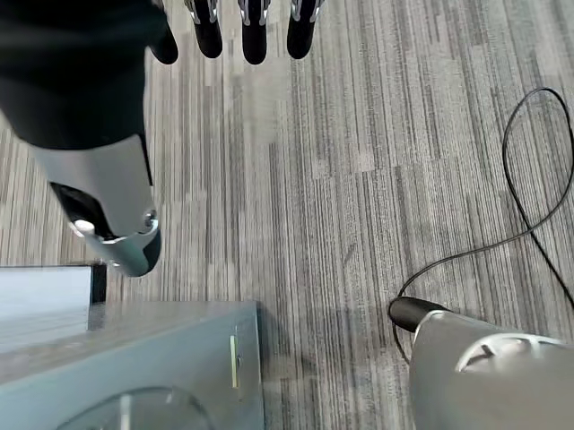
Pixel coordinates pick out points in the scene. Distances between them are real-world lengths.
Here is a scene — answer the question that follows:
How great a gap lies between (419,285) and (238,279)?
0.415 meters

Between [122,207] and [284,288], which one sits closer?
[122,207]

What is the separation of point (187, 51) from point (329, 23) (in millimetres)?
475

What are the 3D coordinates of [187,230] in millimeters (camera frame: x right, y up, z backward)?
(-243, -9, -810)

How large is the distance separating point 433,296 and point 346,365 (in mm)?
227

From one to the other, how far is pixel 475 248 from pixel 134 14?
682 millimetres

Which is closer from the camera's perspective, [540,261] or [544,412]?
[544,412]

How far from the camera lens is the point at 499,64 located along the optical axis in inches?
25.22

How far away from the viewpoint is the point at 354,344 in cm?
59.7

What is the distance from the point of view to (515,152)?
1.917 ft

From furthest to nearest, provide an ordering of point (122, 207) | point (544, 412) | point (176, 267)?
point (176, 267), point (544, 412), point (122, 207)

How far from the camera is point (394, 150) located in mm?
669

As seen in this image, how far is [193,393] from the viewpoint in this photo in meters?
0.394

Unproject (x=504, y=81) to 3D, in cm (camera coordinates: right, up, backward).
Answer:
(51.5, 32.6, -62.8)

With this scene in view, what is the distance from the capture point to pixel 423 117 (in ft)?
2.187

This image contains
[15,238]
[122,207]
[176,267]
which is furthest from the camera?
[15,238]

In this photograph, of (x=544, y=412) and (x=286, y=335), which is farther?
(x=286, y=335)

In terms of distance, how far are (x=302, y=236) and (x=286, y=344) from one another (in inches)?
9.90

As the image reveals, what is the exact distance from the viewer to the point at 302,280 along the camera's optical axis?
66.7 cm

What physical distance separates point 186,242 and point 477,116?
2.545ft

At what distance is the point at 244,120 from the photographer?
2.772ft

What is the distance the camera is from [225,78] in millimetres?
917

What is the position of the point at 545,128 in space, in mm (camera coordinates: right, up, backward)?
(558, 202, -574)
